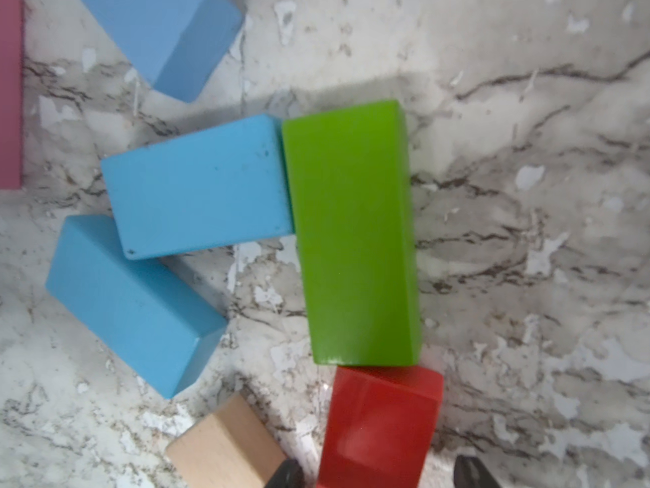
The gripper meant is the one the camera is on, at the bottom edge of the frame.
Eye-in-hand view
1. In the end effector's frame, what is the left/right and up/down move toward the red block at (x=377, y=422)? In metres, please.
Go 0.00 metres to the right and 0.02 metres up.
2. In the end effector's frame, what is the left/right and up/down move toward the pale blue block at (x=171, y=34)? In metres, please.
Go 0.05 metres to the left and 0.10 metres up.
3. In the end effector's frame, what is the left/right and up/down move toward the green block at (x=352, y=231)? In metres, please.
Go 0.01 metres to the left and 0.06 metres up.
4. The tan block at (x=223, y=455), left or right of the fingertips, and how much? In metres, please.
From here, 0.05 metres to the left.
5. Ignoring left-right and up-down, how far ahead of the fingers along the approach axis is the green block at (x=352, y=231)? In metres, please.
I'd say 0.02 metres.
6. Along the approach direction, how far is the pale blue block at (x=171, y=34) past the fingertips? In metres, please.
The pale blue block at (x=171, y=34) is 0.04 metres ahead.
